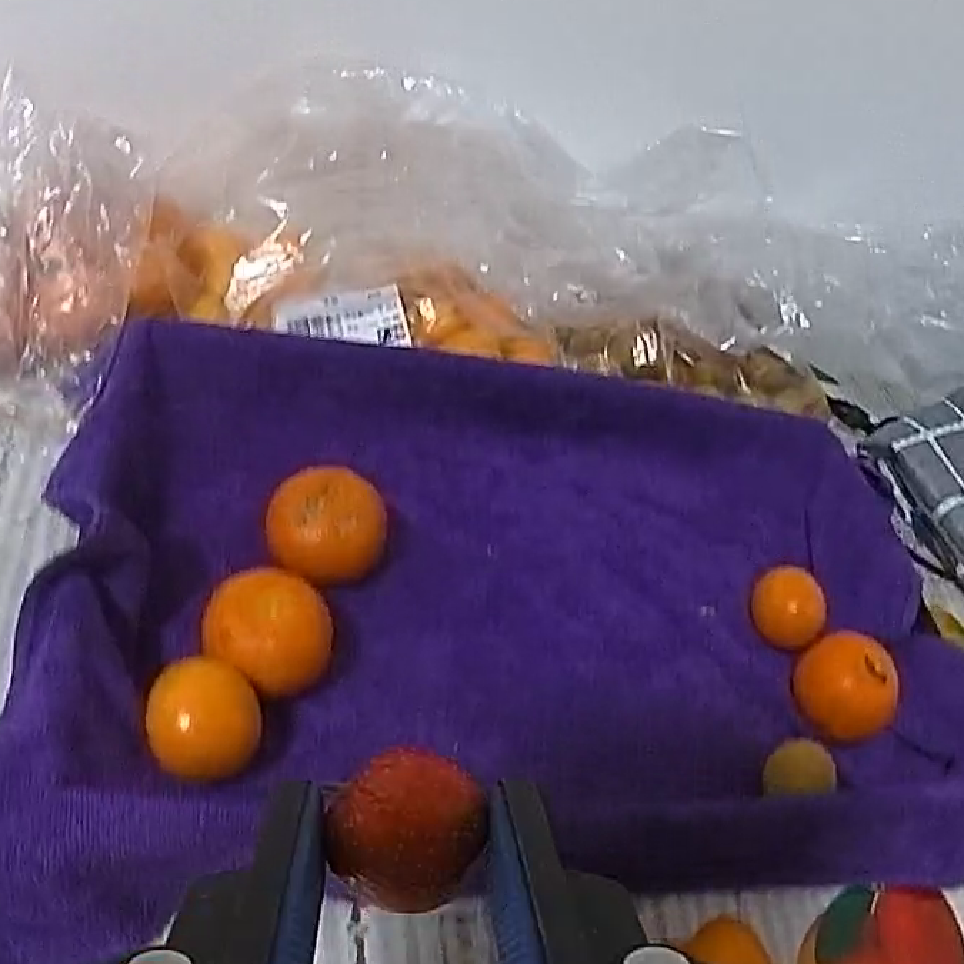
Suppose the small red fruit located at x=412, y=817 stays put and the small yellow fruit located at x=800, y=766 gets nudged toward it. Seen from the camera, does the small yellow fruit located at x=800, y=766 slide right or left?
left
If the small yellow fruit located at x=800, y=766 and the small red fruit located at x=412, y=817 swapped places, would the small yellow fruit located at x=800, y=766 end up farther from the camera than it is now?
no
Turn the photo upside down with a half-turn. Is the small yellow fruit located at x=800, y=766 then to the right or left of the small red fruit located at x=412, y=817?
left
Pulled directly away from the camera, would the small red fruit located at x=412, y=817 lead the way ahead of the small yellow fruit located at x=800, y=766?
no
